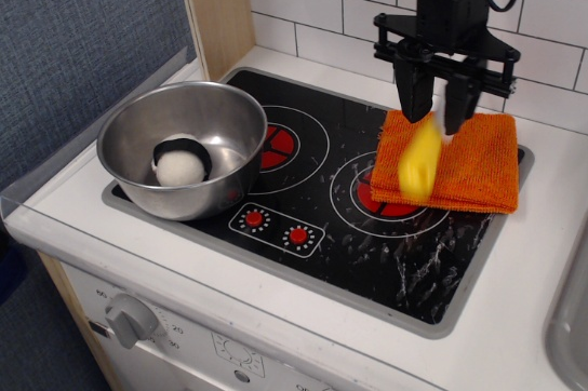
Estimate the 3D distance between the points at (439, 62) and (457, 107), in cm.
3.2
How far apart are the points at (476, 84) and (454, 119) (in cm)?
2.8
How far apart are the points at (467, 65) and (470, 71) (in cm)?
0.5
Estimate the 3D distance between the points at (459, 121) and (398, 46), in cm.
6.6
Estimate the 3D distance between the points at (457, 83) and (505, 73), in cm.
3.0
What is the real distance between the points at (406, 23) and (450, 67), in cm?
4.2
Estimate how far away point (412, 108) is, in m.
0.452
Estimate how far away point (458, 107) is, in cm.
42.5
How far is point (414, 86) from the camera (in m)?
0.442
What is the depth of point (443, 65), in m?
0.424
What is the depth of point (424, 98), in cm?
46.2
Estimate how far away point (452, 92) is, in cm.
42.0
